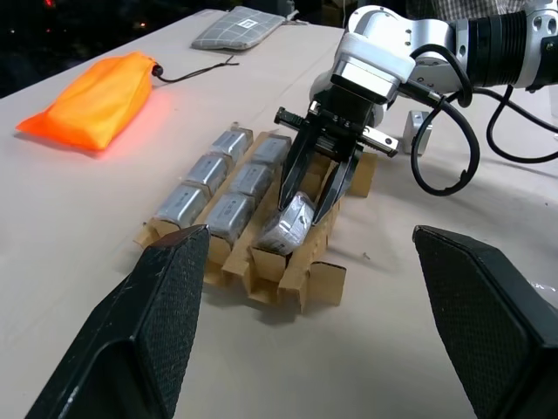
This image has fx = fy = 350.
Find the distance between the cardboard divider tray at pixel <287, 274> and the camera. Roughly is fine. Tell me briefly.
=> About 240 millimetres.
What is the direct line distance between the point at <525, 248> and the cardboard divider tray at pixel <287, 274>? Roughly is fine. Tell me briefly.
=> That's roughly 218 millimetres.
Does the point at <549, 193> appear deeper in the image than the point at <159, 264>? Reply YES or NO.
=> YES
